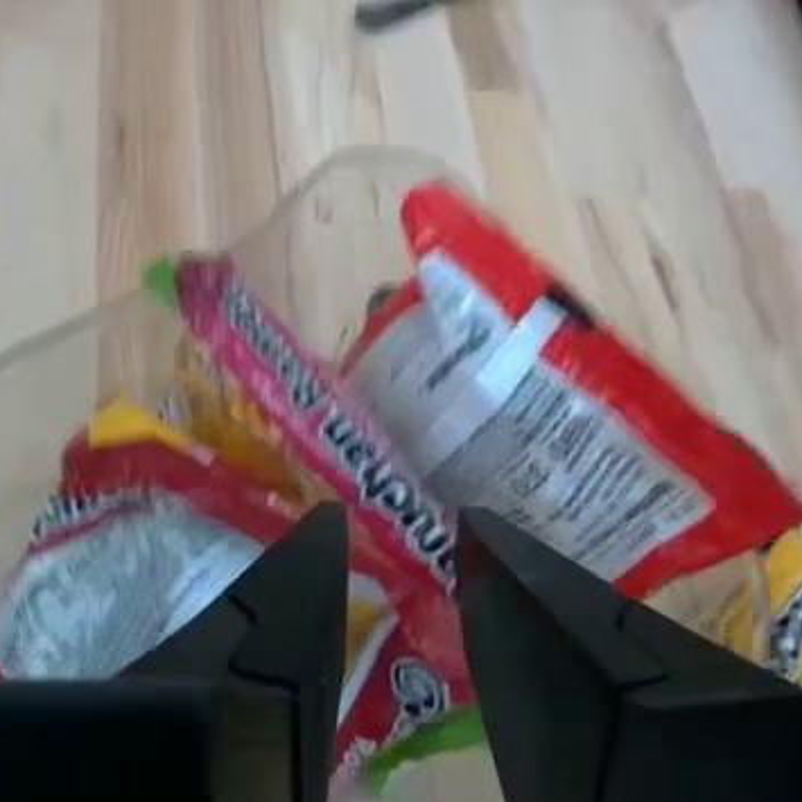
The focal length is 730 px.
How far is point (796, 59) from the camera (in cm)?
42.0
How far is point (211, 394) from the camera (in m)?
0.170
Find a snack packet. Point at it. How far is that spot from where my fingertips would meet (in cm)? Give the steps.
Where the fingertips would meet: at (407, 534), depth ≈ 10.9 cm
Snack packet: at (545, 430), depth ≈ 17.1 cm
Forward = object depth − fingertip depth = 17.1 − 10.9 = 6.2 cm
Right of the fingertips ≈ 3.8 cm
Down from the fingertips ≈ -1.4 cm
Total distance = √(forward² + right² + down²) = √(6.2² + 3.8² + (-1.4)²) = 7.4 cm
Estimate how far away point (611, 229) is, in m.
0.349
